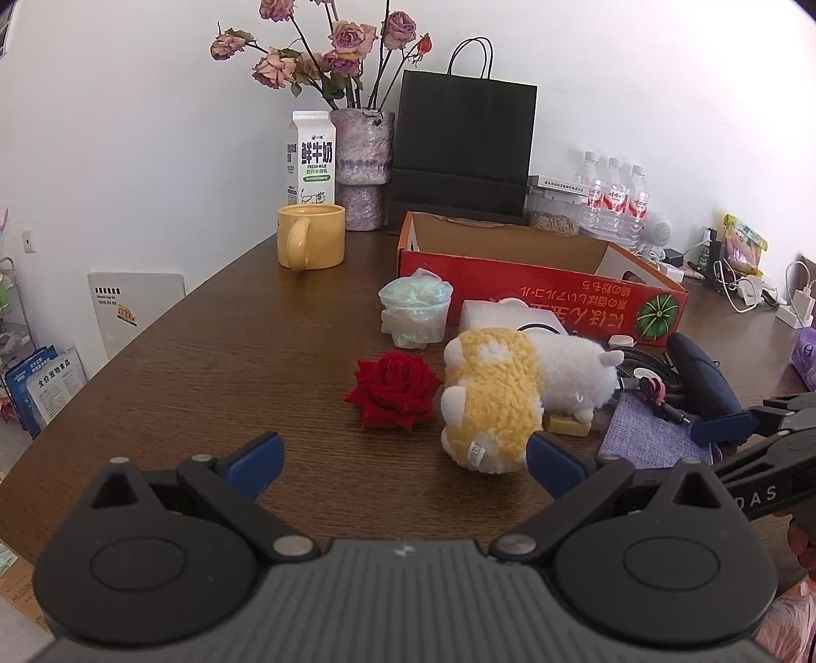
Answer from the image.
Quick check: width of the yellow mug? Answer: about 92 mm
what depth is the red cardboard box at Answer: about 342 mm
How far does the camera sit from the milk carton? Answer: about 587 mm
